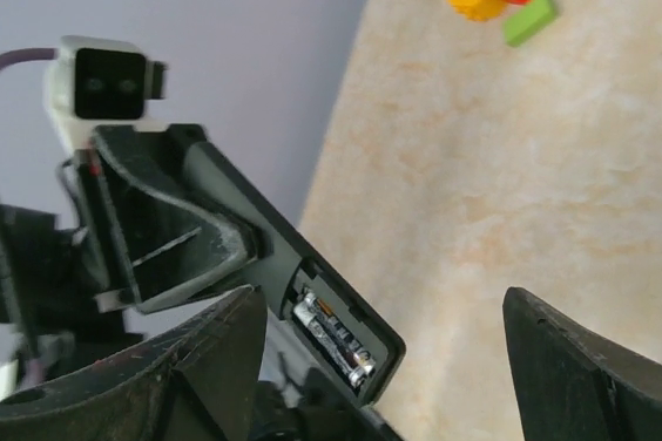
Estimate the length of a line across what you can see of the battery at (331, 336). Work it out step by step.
True size ≈ 4.2 cm
Edges: (300, 300), (366, 377)
Size in pixels = √((366 − 300)² + (377 − 300)²) = 101 px
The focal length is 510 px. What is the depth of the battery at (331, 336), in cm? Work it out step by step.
Distance from the camera = focal length × true size ÷ size in pixels = 510 × 4.2 ÷ 101 = 21.2 cm
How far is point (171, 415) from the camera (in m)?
0.086
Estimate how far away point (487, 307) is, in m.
0.457
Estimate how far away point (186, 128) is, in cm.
29.0
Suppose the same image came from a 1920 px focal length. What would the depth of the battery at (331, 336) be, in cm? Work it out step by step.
Distance from the camera = focal length × true size ÷ size in pixels = 1920 × 4.2 ÷ 101 = 79.8 cm
